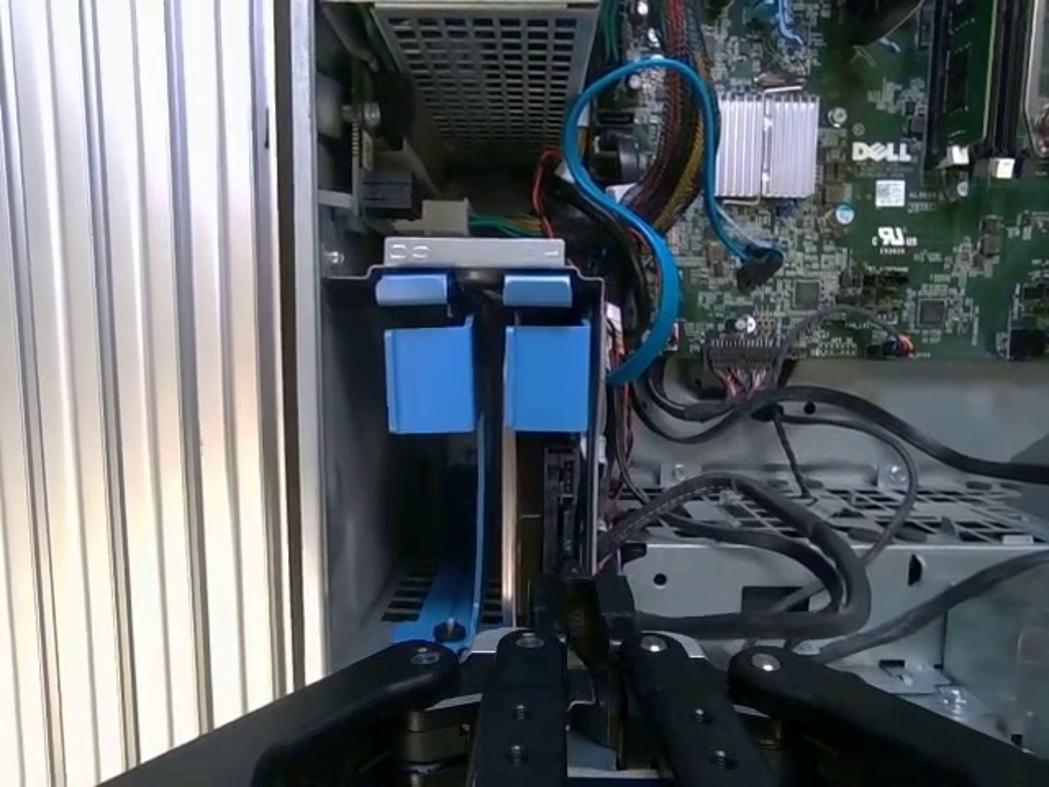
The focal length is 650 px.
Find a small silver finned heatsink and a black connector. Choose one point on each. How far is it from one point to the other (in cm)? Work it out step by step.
Small silver finned heatsink: pixel (771, 130), depth ≈ 27.8 cm
Black connector: pixel (762, 263), depth ≈ 28.6 cm
Difference in the image plane ≈ 5.6 cm
Depth difference = 28.6 − 27.8 = 0.8 cm
Straight-line distance = √(difference in the image plane² + depth difference²) = √(5.6² + 0.8²) = 5.7 cm
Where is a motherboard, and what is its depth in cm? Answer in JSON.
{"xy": [920, 241], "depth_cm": 28.8}
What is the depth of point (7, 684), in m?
0.34
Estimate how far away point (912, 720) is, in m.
0.09
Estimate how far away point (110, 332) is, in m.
0.32
